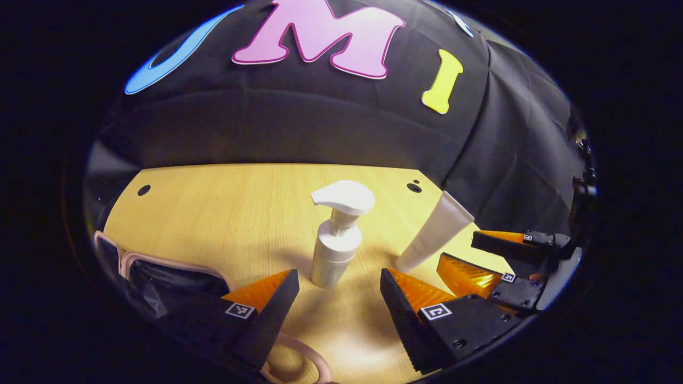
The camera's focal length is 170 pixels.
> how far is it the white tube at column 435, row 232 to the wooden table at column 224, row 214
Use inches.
15.5 inches
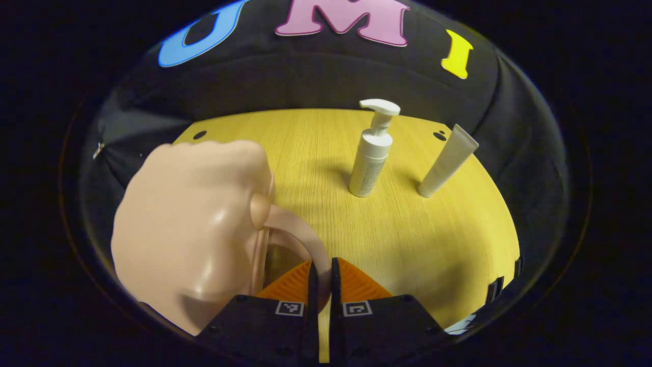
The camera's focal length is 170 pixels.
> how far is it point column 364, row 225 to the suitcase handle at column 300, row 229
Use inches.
5.8 inches
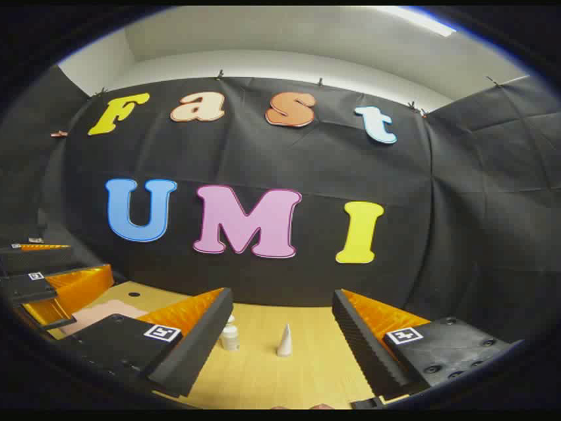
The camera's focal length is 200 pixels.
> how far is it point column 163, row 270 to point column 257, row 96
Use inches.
35.2 inches
